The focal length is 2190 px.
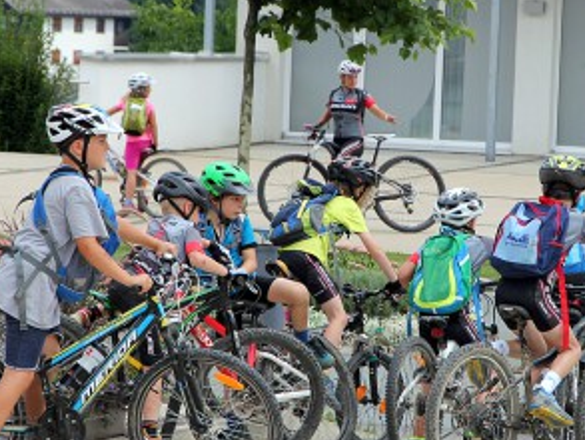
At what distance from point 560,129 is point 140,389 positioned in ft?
82.0

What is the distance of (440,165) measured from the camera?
30.6 m

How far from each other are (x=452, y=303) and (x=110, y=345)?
1845 millimetres

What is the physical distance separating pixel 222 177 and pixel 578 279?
1.85 metres

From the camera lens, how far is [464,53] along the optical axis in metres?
33.7

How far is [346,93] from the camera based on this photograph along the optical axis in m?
23.1

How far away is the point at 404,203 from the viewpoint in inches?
849

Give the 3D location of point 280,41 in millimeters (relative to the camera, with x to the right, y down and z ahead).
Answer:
(-100, -1485, 18211)

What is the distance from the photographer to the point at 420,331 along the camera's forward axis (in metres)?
10.3

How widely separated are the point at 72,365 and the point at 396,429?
5.87 ft

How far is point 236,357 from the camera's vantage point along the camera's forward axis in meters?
9.05

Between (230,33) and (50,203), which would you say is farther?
(230,33)

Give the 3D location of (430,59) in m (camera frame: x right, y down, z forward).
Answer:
(2.13, -2.48, 33.78)

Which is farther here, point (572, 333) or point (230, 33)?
point (230, 33)

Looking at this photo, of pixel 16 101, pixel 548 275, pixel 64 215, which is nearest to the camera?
pixel 64 215

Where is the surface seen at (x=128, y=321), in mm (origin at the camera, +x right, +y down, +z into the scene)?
(-662, 407, 8881)

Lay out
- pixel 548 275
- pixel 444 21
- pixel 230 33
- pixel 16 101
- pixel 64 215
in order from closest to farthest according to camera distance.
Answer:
pixel 64 215 → pixel 548 275 → pixel 444 21 → pixel 16 101 → pixel 230 33

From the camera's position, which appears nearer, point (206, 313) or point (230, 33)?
point (206, 313)

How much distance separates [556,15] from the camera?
1295 inches

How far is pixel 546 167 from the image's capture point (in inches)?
404

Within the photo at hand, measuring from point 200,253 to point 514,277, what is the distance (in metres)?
1.53

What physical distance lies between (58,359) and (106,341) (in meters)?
0.29
